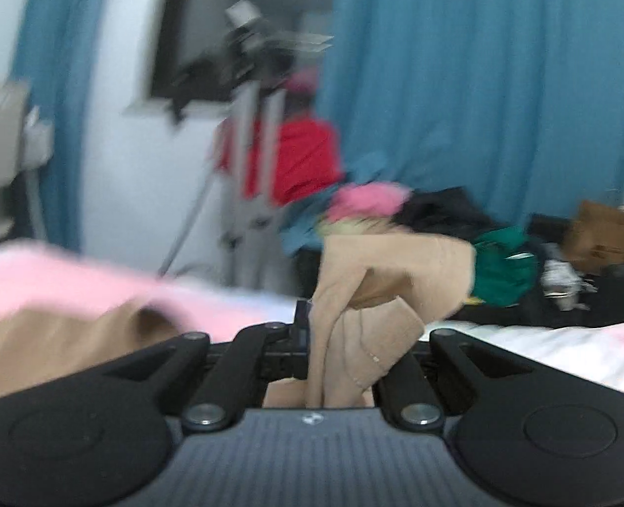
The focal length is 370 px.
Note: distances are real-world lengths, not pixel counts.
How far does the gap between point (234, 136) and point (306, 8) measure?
887mm

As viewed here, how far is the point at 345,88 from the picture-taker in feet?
4.017

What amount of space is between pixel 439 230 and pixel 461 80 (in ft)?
2.073

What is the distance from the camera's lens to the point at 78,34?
1.174 meters

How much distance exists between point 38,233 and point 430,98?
5.839 ft

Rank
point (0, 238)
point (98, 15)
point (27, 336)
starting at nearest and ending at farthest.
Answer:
1. point (27, 336)
2. point (0, 238)
3. point (98, 15)

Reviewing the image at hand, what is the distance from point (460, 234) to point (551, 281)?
34.1 cm

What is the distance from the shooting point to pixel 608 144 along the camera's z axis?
1.175 metres

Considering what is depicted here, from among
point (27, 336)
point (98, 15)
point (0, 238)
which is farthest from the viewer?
point (98, 15)

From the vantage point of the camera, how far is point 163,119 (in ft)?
4.515

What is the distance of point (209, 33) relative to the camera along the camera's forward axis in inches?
53.82

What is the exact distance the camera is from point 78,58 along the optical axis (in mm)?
1218

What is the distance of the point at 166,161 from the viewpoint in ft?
4.672

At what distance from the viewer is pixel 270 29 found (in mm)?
1345

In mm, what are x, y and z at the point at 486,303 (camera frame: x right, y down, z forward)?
(462, 139, 895)

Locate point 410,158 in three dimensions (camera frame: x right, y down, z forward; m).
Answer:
(0.373, -0.355, 1.326)

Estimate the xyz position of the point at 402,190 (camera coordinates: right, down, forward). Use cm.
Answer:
(32.5, -22.3, 127.7)

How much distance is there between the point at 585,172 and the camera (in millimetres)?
1240

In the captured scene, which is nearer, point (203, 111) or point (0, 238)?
point (0, 238)

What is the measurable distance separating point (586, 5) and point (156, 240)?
86.38 inches

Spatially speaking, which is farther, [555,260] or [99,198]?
[99,198]

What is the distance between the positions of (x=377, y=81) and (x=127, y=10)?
1.154 metres
